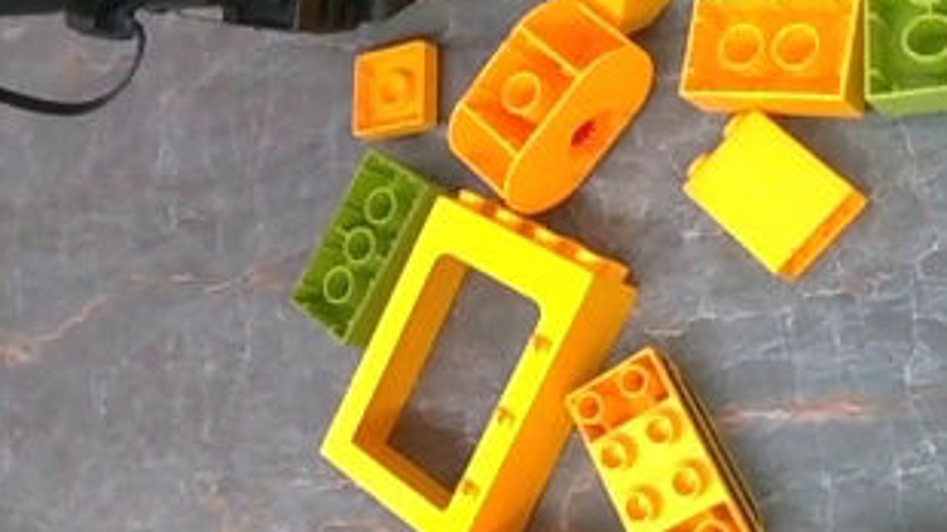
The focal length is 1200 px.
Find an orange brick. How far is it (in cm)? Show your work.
Location: (395, 93)
Endpoints: (395, 47), (395, 136)
Span in the image = 136 - 47 = 89 px
Physical span ≈ 3.3 cm
Depth = focal length · physical span / span in the image = 1200 · 3.3 / 89 = 44.5 cm
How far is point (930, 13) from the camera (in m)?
0.32
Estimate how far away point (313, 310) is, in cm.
43.3
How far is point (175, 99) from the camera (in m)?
0.54
